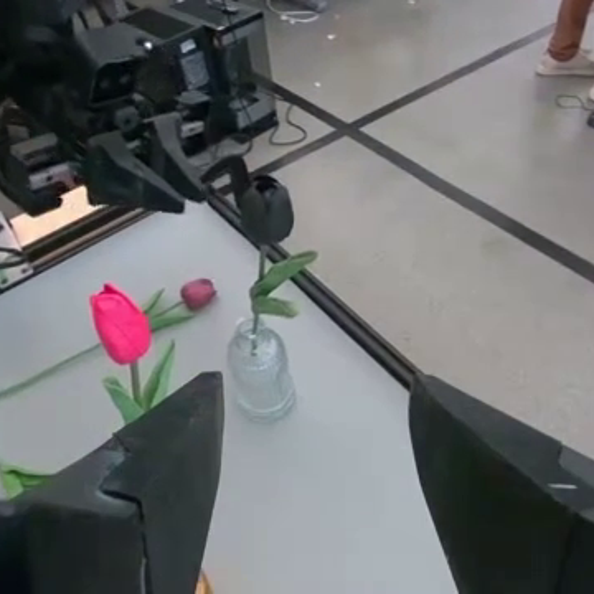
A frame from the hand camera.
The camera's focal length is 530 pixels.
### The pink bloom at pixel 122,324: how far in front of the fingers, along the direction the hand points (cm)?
~16.8 centimeters

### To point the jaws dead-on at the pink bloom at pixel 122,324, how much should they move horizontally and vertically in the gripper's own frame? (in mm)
left by 90 millimeters and down by 57 millimeters

